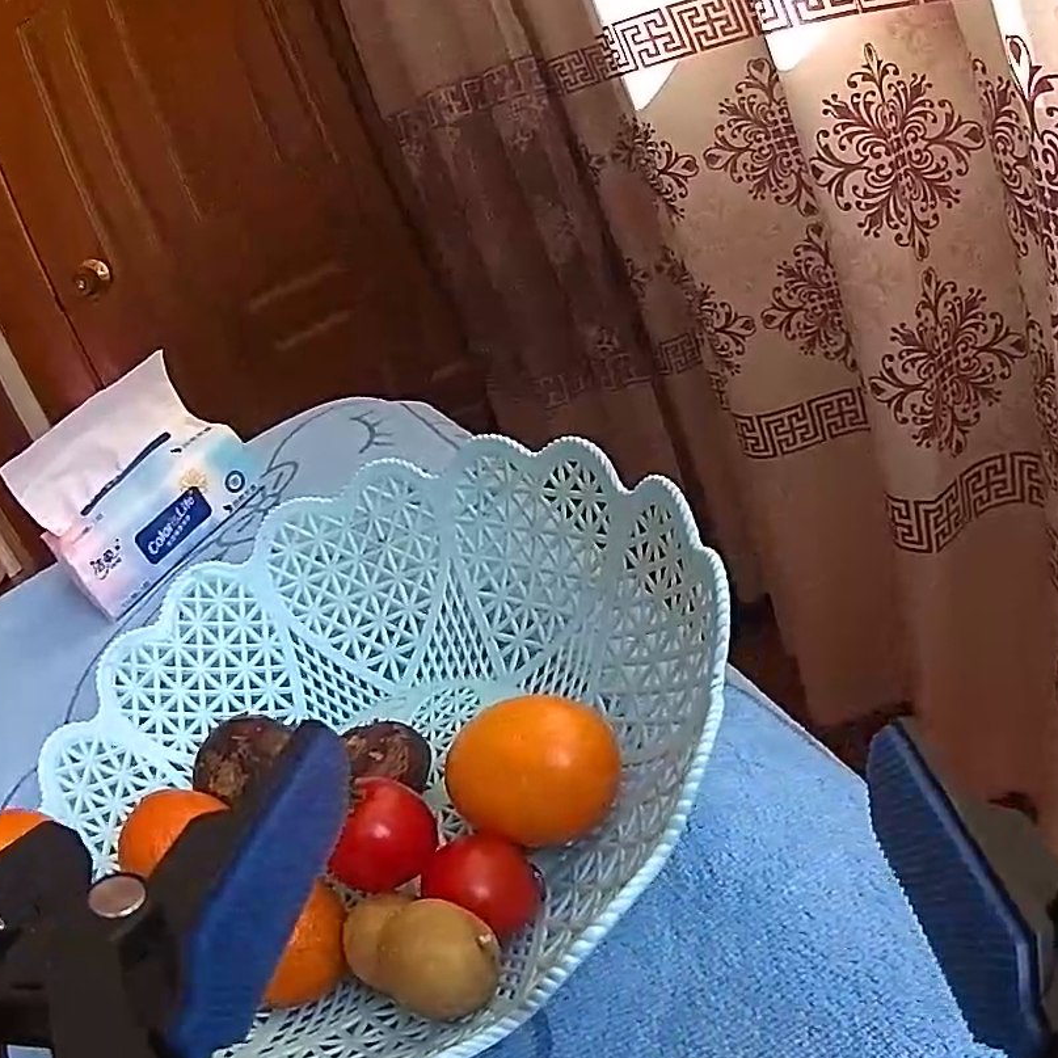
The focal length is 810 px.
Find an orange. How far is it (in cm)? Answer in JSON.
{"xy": [532, 764], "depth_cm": 17.5}
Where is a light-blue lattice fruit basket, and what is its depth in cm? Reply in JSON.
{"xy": [424, 599], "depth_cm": 27.1}
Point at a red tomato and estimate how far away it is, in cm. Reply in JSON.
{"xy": [387, 842], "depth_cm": 16.8}
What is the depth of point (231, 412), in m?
1.317
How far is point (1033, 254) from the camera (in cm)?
39.0
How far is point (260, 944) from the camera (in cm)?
7.7
